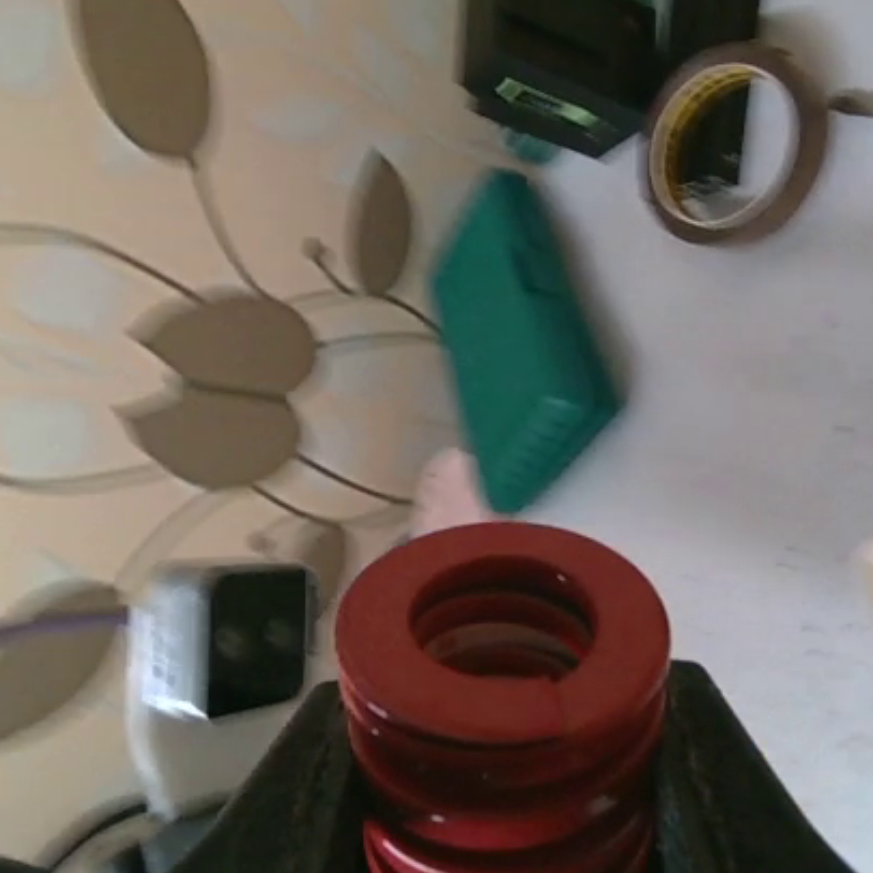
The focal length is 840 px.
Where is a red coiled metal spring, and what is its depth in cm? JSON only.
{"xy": [504, 646], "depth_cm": 9.1}
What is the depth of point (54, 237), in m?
0.55
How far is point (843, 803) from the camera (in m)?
0.35
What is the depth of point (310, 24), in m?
0.60
